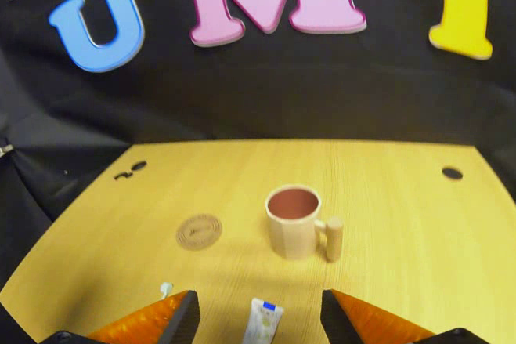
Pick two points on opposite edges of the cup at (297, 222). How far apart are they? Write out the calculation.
Actual span ~ 9.8 cm
Endpoints: (268, 222), (341, 222)
Apparent span = 341 - 268 = 73 px
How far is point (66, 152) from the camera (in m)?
0.78
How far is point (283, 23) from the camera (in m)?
0.43
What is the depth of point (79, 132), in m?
0.75
